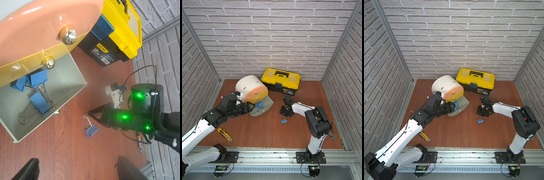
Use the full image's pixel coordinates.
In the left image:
(1) Find: distance between gripper tips and the grey drawer located at (70, 76).
Solution: 25.5 centimeters
